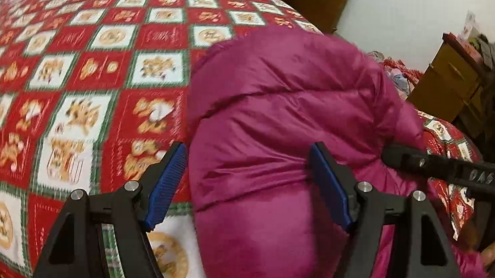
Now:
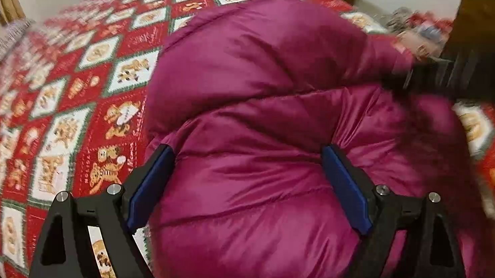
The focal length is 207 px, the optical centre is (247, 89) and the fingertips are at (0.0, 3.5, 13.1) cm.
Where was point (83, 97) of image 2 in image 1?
[99, 81]
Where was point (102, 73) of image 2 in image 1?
[120, 60]
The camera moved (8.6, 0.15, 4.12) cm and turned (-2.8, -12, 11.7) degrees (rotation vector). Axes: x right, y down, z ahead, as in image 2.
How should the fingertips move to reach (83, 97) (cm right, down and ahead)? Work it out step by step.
In image 1: (99, 81)
Lens distortion: too large to triangulate
Depth ≈ 22.3 cm
Right of the camera ≈ -23.1 cm
Down from the camera ≈ 1.0 cm
Offset = (right, down, depth) - fingertips = (-23.1, 1.0, 22.3) - (0.0, 3.5, 13.1) = (-23.1, -2.5, 9.2) cm
Would closing now pinch that exact spot? no
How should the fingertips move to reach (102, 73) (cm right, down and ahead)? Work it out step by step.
In image 1: (120, 60)
Lens distortion: too large to triangulate
Depth ≈ 26.1 cm
Right of the camera ≈ -22.5 cm
Down from the camera ≈ -2.6 cm
Offset = (right, down, depth) - fingertips = (-22.5, -2.6, 26.1) - (0.0, 3.5, 13.1) = (-22.5, -6.1, 13.0) cm
Would closing now pinch that exact spot? no
